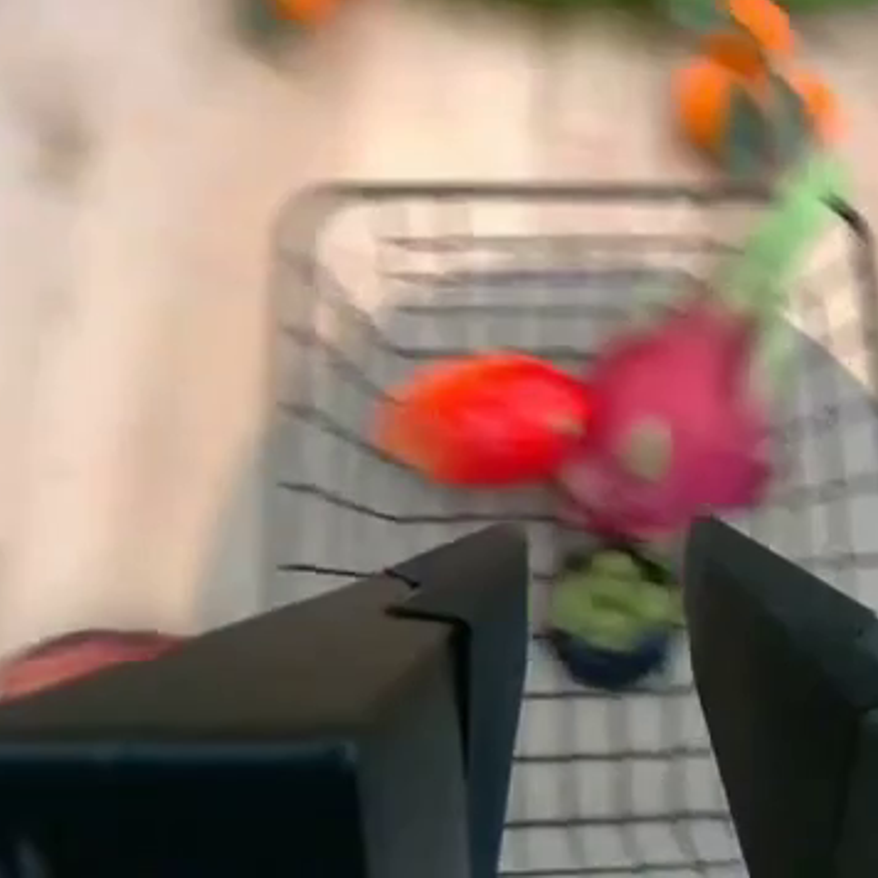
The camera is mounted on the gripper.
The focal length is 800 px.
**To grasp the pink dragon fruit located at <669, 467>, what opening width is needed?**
The real-world width of the pink dragon fruit located at <669, 467> is close to 7.0cm.

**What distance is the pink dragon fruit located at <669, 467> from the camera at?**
The distance between the lens and the pink dragon fruit located at <669, 467> is 31.1cm.

